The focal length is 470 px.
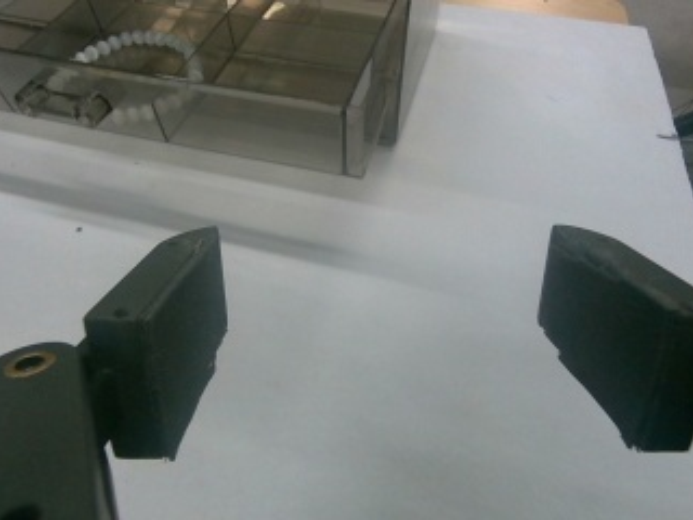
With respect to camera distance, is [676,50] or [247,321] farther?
[676,50]

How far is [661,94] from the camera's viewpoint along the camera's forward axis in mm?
273

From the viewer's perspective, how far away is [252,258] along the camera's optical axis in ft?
0.629

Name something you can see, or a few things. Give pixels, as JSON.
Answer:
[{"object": "small clear handle", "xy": [66, 100]}]

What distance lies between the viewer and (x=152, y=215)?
207mm

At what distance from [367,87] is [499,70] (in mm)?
160

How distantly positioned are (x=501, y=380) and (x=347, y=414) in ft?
0.176

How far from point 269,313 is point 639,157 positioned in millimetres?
200

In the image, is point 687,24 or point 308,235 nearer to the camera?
point 308,235

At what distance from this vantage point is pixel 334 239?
7.84 inches

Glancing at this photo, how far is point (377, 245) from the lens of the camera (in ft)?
0.646

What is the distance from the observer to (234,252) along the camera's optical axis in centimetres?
19.4

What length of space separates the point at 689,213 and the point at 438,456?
0.166m

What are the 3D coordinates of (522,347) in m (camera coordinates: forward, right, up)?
(0.167, 0.063, -0.031)

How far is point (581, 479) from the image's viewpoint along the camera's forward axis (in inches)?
5.48

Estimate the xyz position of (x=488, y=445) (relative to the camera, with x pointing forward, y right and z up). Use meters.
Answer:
(0.145, 0.044, -0.057)

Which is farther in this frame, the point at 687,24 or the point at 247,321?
the point at 687,24

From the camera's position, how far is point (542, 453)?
144mm
